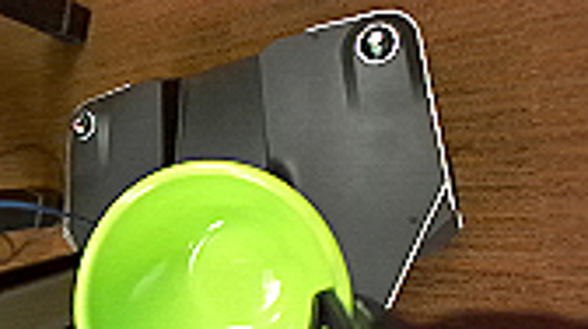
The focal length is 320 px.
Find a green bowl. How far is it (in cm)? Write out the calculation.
Pixel: (211, 253)
Endpoints: (85, 245), (337, 245)
Size in the image = 337 - 85 = 252 px
Actual size ≈ 12.1 cm
Depth = focal length × actual size / size in the image = 320 × 12.1 / 252 = 15.4 cm
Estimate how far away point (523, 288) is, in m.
0.53
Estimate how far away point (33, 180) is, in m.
1.01
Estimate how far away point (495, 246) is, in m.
0.52
